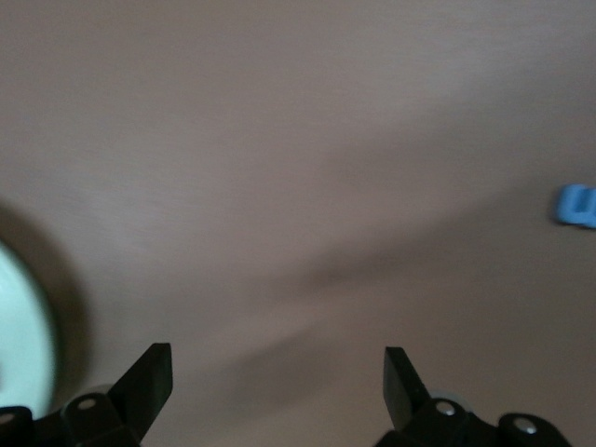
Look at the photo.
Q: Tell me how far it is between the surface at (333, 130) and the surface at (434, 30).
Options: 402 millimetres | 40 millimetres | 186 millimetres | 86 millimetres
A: 86 millimetres
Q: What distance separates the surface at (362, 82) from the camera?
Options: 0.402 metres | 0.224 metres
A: 0.224 metres
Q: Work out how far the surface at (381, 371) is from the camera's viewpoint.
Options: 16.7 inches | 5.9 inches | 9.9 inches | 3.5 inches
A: 9.9 inches
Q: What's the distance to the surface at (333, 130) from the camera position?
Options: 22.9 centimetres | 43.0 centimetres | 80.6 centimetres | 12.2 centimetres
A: 22.9 centimetres
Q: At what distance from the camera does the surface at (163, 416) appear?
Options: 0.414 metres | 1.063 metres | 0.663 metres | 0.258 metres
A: 0.258 metres
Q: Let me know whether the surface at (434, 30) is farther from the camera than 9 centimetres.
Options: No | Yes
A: Yes
